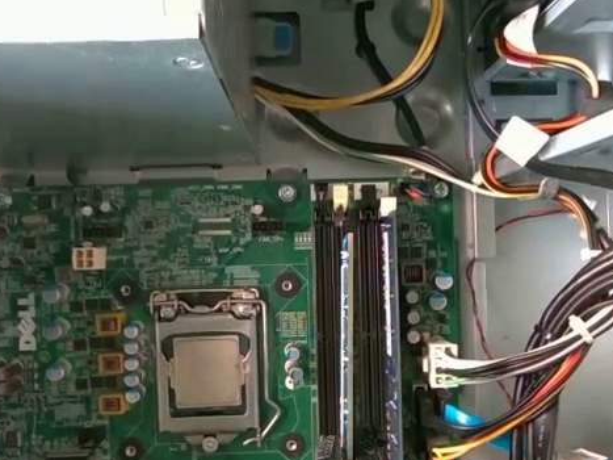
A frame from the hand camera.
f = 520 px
Give me the range from the camera to the CPU socket at (209, 372). Give it in mm. Answer in a sentence.

The image puts the CPU socket at (209, 372) at a depth of 237 millimetres.

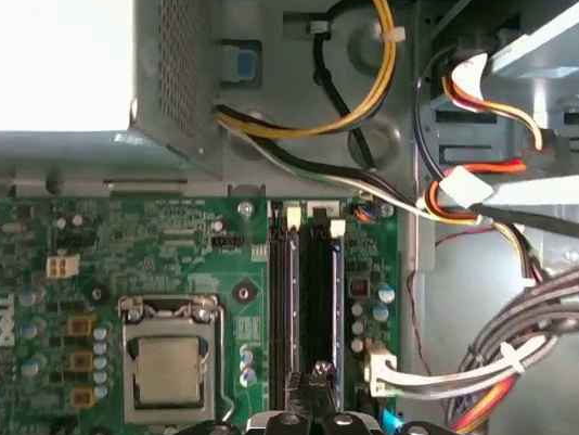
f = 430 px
Give me the range from the camera to the socket at (318, 291). Give it in mm. Answer in a sentence.

The image puts the socket at (318, 291) at a depth of 211 millimetres.

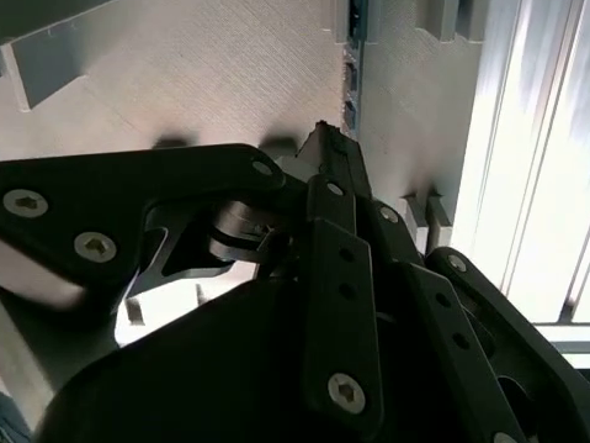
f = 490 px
Give me the range from the camera to the spot at (10, 158). Give it in mm. Answer in a sentence.

The image puts the spot at (10, 158) at a depth of 215 millimetres.

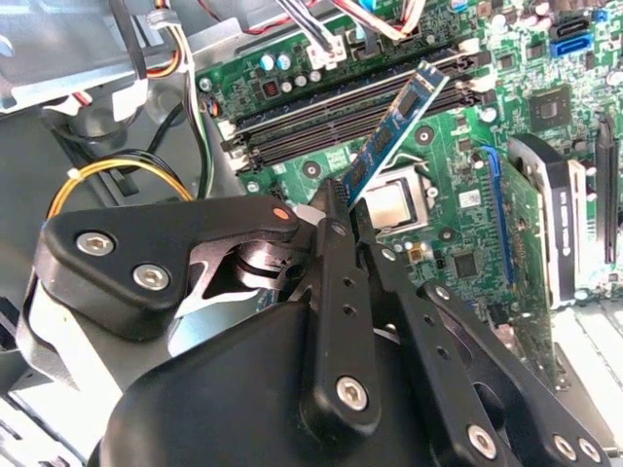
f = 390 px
Give me the range from the camera to the graphics card at (554, 214). Give it in mm. Answer in a sentence.

The image puts the graphics card at (554, 214) at a depth of 183 millimetres.

